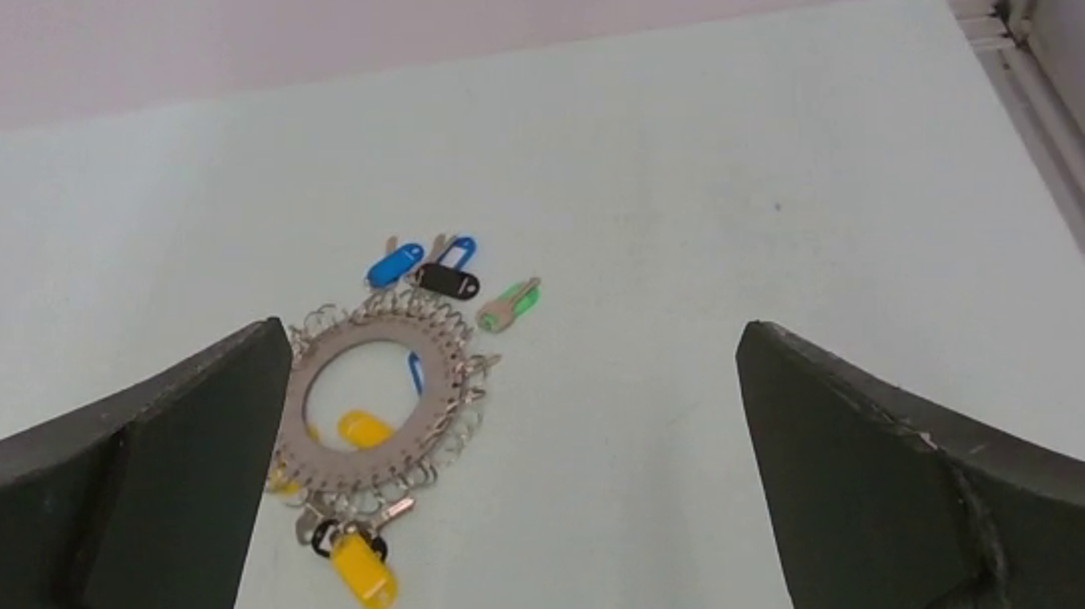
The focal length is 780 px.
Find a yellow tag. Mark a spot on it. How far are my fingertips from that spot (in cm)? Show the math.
Where the fingertips would meet: at (512, 338), depth ≈ 14.9 cm
Yellow tag: at (356, 564), depth ≈ 44.5 cm
Forward = object depth - fingertip depth = 44.5 - 14.9 = 29.6 cm
Right of the fingertips ≈ -9.2 cm
Down from the fingertips ≈ 16.3 cm
Straight-line distance = sqrt(forward^2 + right^2 + down^2) = sqrt(29.6^2 + (-9.2)^2 + 16.3^2) = 35.0 cm
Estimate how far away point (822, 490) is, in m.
0.11
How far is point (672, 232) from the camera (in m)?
0.55
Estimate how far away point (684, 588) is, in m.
0.40
